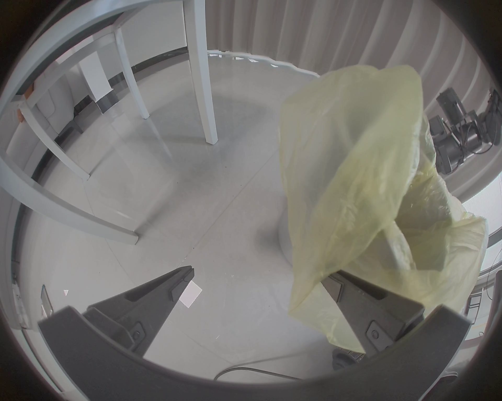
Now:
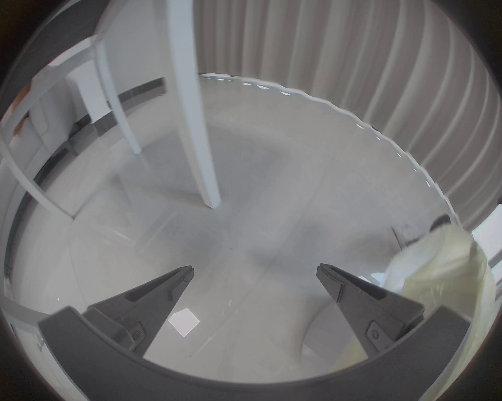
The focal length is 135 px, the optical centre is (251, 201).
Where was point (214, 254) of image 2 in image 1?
[213, 172]
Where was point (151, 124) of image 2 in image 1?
[153, 96]
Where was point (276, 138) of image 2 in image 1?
[262, 100]
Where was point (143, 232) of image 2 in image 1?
[158, 165]
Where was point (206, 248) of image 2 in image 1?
[208, 168]
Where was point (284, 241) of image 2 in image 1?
[264, 163]
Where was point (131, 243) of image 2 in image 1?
[148, 174]
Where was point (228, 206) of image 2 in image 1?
[223, 143]
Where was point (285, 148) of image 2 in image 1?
[269, 107]
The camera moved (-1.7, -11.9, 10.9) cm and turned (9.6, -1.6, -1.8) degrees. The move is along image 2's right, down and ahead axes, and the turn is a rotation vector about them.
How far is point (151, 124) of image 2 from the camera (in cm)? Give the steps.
Match in image 1: (153, 96)
Lens distortion: too large to triangulate
Estimated depth: about 49.0 cm
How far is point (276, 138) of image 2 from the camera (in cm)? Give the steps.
Match in image 1: (262, 100)
Lens distortion: too large to triangulate
Estimated depth: about 45.5 cm
